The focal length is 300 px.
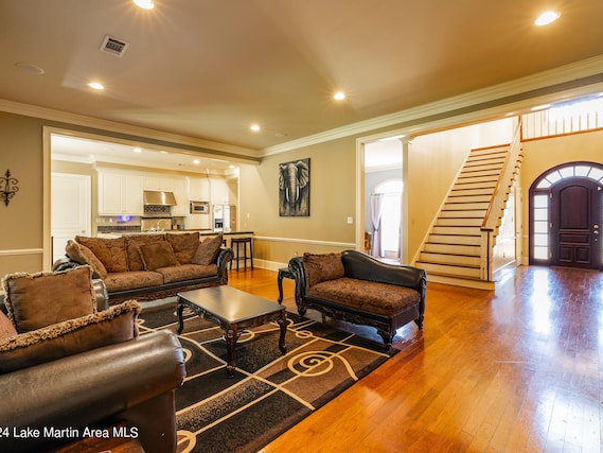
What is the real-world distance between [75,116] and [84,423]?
5.31 meters

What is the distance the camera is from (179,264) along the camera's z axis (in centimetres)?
459

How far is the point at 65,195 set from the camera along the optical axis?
740 cm

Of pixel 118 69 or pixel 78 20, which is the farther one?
pixel 118 69

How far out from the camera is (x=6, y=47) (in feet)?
9.59

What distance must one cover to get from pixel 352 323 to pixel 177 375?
213cm

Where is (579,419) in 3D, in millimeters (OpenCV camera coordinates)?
(1657, 1149, 1754)

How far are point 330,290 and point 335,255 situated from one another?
2.25 feet

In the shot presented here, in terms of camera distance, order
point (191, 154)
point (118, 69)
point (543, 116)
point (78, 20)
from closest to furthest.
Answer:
point (78, 20) < point (118, 69) < point (191, 154) < point (543, 116)

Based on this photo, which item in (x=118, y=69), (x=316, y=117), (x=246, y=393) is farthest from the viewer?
(x=316, y=117)

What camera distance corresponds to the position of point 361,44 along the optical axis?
9.19 feet

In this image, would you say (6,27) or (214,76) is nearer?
(6,27)

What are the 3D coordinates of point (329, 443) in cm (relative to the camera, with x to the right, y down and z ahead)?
(15, 116, 161)

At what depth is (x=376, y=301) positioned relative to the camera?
2778 millimetres

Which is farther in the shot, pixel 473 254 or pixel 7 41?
pixel 473 254

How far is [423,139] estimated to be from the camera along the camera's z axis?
20.5 feet

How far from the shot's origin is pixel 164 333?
1.20 m

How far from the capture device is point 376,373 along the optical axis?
7.59 feet

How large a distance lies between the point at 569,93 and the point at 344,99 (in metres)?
2.52

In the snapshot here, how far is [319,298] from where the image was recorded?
10.7 feet

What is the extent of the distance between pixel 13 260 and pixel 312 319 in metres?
4.31

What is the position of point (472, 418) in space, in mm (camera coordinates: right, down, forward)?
(1030, 1155, 1791)

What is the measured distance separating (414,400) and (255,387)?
3.54 feet
